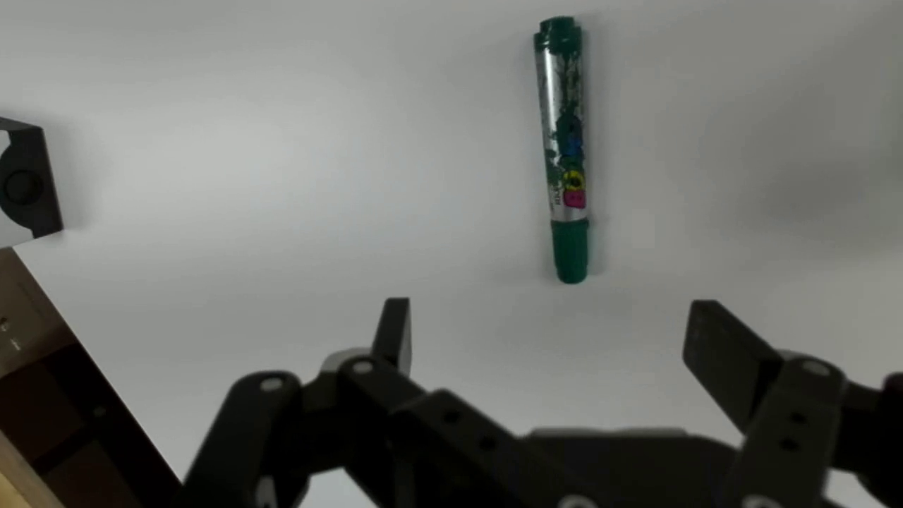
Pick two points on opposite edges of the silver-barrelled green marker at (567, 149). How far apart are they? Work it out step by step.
Physical span ≈ 1.8 cm
Edge pixels: (544, 151), (585, 149)
Span in the image = √((585 - 544)² + (151 - 149)²) = 41 px
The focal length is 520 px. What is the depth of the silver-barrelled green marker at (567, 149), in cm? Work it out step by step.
Distance = focal length × physical span / span in the image = 520 × 1.8 / 41 = 22.8 cm
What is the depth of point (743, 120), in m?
0.21
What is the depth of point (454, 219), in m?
0.28
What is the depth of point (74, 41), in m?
0.33
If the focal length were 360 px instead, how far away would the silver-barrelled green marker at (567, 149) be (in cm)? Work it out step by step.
Distance = focal length × physical span / span in the image = 360 × 1.8 / 41 = 15.8 cm
